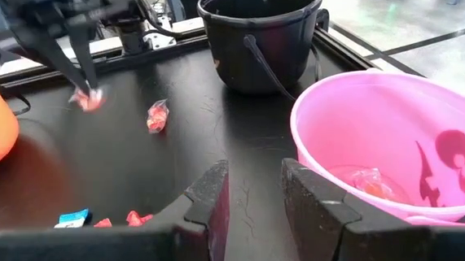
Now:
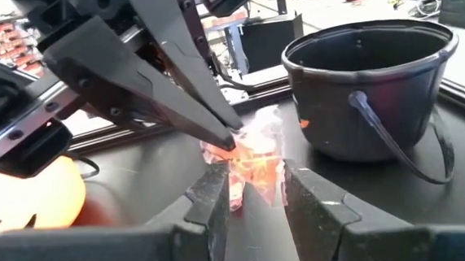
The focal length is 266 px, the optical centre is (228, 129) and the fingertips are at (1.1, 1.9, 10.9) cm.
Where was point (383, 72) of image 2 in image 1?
[268, 20]
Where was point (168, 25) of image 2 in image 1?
out of view
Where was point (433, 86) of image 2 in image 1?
[304, 33]
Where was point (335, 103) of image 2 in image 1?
[235, 45]
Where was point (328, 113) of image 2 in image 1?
[232, 53]
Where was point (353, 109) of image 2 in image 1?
[247, 49]
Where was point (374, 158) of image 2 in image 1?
[265, 91]
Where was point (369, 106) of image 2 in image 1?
[257, 47]
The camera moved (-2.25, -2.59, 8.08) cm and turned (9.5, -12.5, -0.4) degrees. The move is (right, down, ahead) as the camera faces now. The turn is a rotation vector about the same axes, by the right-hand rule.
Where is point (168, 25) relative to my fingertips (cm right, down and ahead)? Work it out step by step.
In image 1: out of view, so can't triangulate
Depth by eye: about 11.7 cm
Right of the camera = (x - centre x) * depth / focal length = (168 - 228) * 11.7 / 266 = -2.6 cm
Down from the camera = (y - centre y) * depth / focal length = (25 - 129) * 11.7 / 266 = -4.6 cm
From the fingertips = (right, down, depth) - fingertips = (-2.6, -4.6, 11.7) - (1.1, 1.9, 10.9) = (-3.7, -6.5, 0.8) cm
Is that point where the fingertips would close? no
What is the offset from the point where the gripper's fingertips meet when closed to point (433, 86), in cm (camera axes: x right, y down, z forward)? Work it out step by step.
In image 1: (304, 33)
Lens distortion: small
With the camera's turn undone = (304, 33) rotated by (-9.5, 12.5, 0.4) degrees = (367, 75)
Disparity in x = 367 - 433 = -66 px
Pixels from centre = 367 - 228 = 139 px
Depth = (focal length * move right - pixels from centre * move ahead) / disparity = (266 * (-2.25) - 139 * 8.08) / (-66) = (-598.5 - 1123.12) / (-66) = -1721.62 / (-66) = 26.1 cm
Right of the camera: about 20.4 cm
Down from the camera: about -4.2 cm
From the fingertips = (right, down, depth) - fingertips = (20.4, -4.2, 26.1) - (1.1, 1.9, 10.9) = (19.3, -6.1, 15.2) cm
Is that point where the fingertips would close? no
